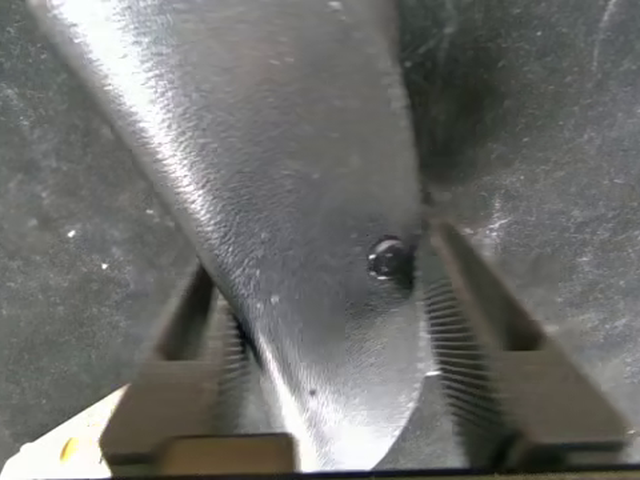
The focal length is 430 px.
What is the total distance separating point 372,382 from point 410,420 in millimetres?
96

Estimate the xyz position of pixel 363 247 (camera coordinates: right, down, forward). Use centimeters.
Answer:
(0.9, 0.2, 9.2)

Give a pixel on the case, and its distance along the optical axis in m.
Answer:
(303,200), 0.082 m

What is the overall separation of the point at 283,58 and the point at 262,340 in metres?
0.056

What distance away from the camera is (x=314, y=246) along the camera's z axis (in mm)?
87

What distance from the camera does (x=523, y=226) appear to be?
141 millimetres

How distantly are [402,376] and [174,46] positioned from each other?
0.309ft

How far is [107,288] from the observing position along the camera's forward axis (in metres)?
0.130

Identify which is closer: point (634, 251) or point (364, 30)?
point (364, 30)

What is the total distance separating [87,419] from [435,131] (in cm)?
15.6

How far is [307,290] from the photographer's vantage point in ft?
0.296

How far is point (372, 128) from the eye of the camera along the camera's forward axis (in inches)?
3.23

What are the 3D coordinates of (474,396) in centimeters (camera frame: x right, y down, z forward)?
(2.8, 2.8, 7.9)

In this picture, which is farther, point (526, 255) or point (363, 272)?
point (526, 255)

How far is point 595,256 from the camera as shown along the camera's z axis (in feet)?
0.504

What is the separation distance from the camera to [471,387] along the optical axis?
8.0cm

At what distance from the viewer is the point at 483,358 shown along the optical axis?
0.077m
